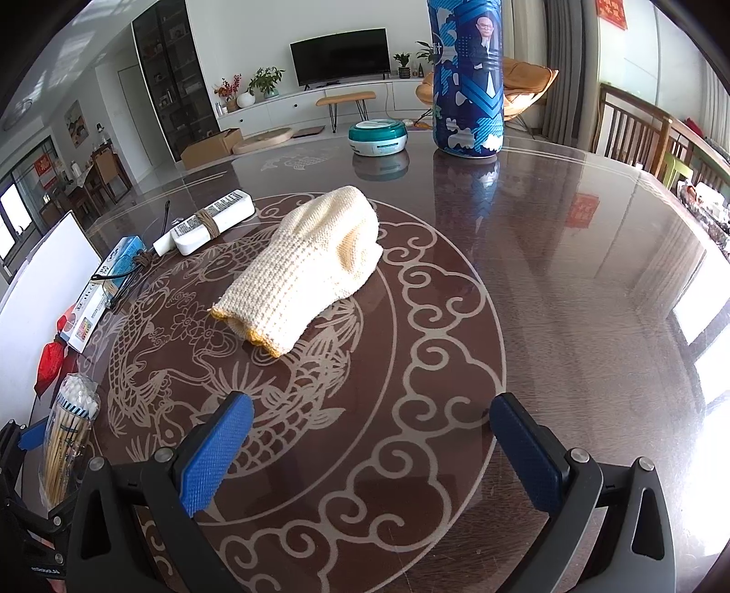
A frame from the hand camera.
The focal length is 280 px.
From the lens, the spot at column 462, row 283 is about 16 cm away.
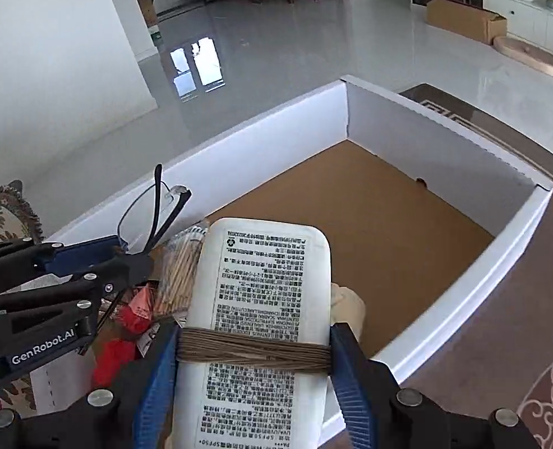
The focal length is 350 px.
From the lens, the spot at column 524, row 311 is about 28 cm away.
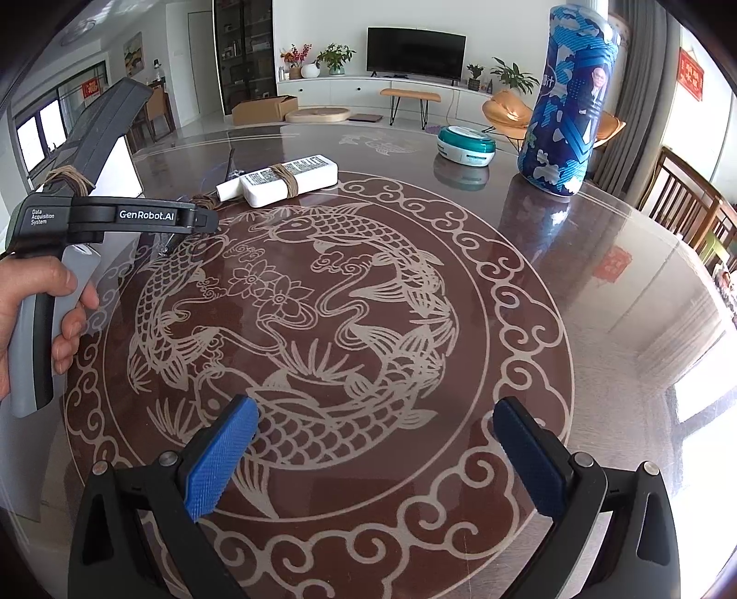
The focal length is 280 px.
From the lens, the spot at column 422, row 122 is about 202 cm away.
